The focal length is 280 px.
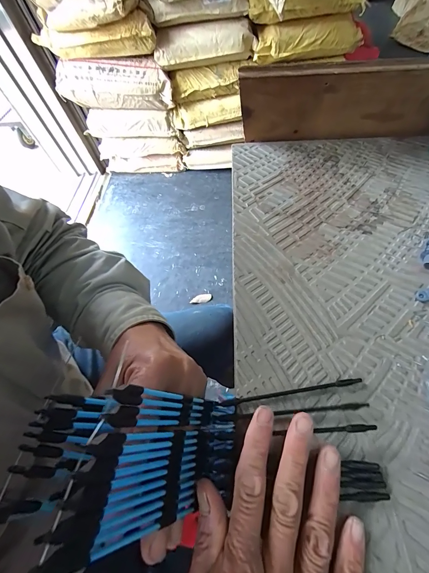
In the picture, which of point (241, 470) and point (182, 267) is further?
point (182, 267)

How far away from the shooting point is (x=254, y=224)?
30.6 cm

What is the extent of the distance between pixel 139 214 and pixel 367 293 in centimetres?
127.3

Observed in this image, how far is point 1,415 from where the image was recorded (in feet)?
0.708

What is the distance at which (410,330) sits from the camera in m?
0.233

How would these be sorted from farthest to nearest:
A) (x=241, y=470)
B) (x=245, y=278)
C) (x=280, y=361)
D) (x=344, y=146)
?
1. (x=344, y=146)
2. (x=245, y=278)
3. (x=280, y=361)
4. (x=241, y=470)

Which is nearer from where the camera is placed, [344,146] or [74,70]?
[344,146]

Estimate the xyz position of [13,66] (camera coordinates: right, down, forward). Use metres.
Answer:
(-0.775, -0.871, 1.036)

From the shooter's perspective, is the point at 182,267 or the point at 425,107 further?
the point at 182,267

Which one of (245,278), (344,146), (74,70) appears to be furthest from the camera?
(74,70)

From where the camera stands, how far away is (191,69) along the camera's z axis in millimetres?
1024

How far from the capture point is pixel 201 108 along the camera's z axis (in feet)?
3.761

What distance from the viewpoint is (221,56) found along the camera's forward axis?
0.950 m

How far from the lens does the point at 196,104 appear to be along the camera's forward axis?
1.136 meters

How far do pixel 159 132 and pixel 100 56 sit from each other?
0.358 meters

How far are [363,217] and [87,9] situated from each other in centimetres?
118.8

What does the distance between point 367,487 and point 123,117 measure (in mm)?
1471

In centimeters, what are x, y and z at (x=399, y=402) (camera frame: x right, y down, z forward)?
(14.5, 8.5, 21.5)

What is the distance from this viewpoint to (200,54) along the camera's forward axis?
0.938 metres

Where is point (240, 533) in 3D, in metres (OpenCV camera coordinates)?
(0.018, 0.133, 0.181)

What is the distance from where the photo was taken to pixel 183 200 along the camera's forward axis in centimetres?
137.6

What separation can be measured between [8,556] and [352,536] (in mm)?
266

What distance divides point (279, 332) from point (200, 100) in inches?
49.07
